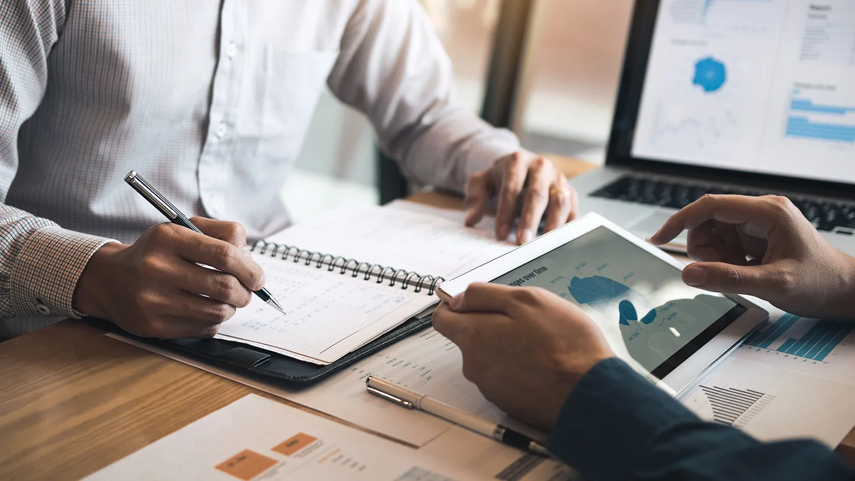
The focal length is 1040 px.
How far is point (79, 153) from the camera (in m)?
0.993
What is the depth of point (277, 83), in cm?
114.7
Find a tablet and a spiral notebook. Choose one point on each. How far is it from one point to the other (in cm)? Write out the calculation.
Tablet: pixel (627, 298), depth ≈ 77.8 cm
Spiral notebook: pixel (355, 277), depth ≈ 89.3 cm
Difference in the image plane ≈ 21.1 cm
Depth difference = 89.3 − 77.8 = 11.5 cm
Total distance = √(difference in the image plane² + depth difference²) = √(21.1² + 11.5²) = 24.0 cm
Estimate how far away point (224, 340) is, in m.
0.775
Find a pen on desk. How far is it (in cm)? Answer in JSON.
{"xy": [452, 415], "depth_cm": 68.9}
